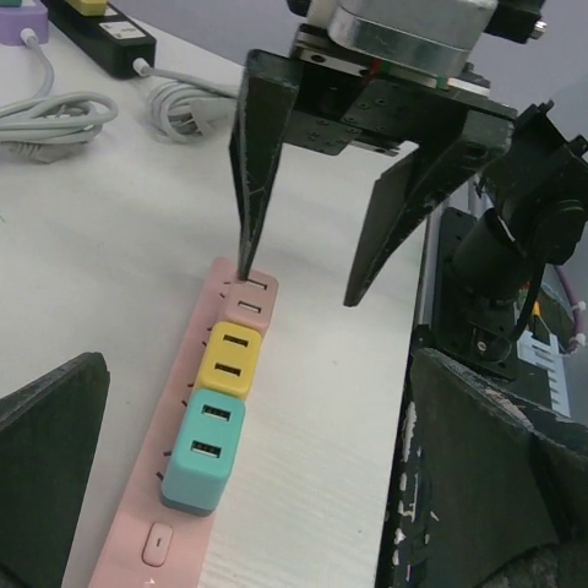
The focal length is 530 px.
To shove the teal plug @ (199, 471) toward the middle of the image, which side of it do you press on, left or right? left
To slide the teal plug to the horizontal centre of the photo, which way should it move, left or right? right
